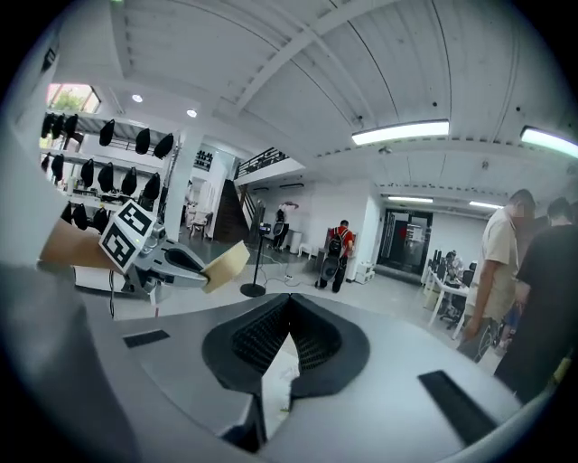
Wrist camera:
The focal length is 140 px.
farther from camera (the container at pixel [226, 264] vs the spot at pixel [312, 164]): the spot at pixel [312, 164]
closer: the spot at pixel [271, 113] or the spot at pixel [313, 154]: the spot at pixel [271, 113]
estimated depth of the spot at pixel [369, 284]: 3.36 meters
